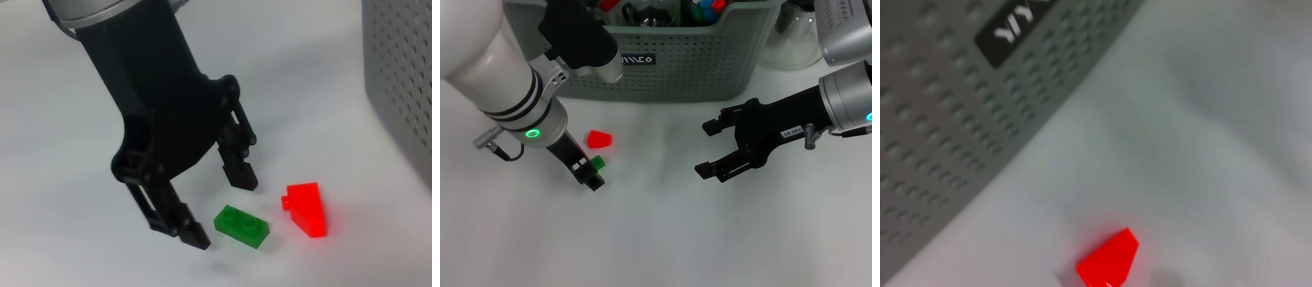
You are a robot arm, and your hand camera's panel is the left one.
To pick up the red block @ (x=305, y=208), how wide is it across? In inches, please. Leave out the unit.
0.8
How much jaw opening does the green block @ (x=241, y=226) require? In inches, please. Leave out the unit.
0.7
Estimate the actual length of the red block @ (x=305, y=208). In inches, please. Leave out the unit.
1.3
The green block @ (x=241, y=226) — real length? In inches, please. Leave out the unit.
1.3
